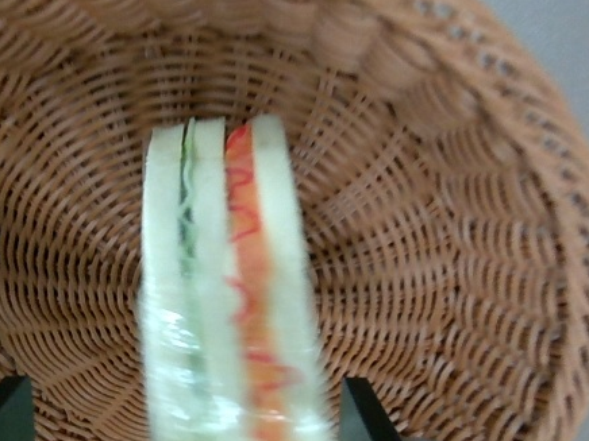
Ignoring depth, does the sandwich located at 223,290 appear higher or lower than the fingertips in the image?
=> The sandwich located at 223,290 is higher in the image.
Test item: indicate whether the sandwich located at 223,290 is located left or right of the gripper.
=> My answer: right.
